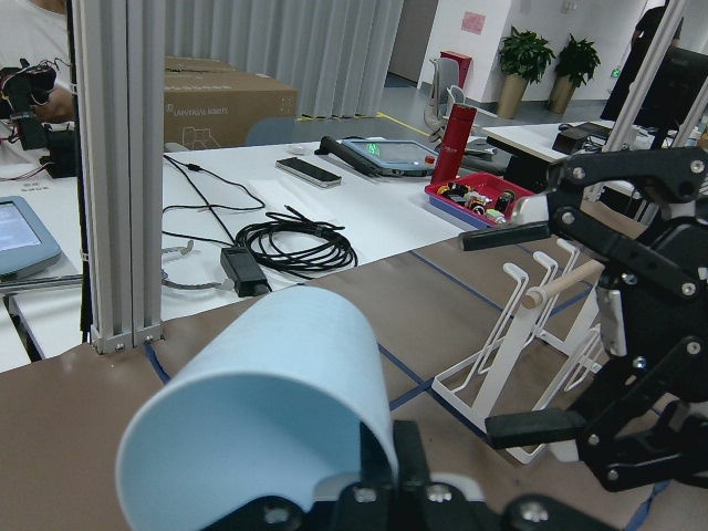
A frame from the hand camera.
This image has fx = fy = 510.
what's the real distance the spot at pixel (638, 298) to the spot at pixel (292, 146)
No need to be exact.
About 133 centimetres.

Which sits closer to the camera, the spot at pixel (292, 146) or the spot at pixel (13, 145), in this frame?
The spot at pixel (13, 145) is the nearer one.

Out of the spot at pixel (638, 298) and the spot at pixel (103, 21), which one is the farther away?
I think the spot at pixel (103, 21).

The spot at pixel (688, 281) is how far from the camera? No need to be exact.
It's roughly 21 centimetres from the lens.

If you measured from the camera, would the spot at pixel (264, 423) or the spot at pixel (187, 246) be closer?
The spot at pixel (264, 423) is closer to the camera.

What's the straight distance from the spot at pixel (187, 246) over to the spot at pixel (688, 281)? No need to be exact.
It's about 80 centimetres.

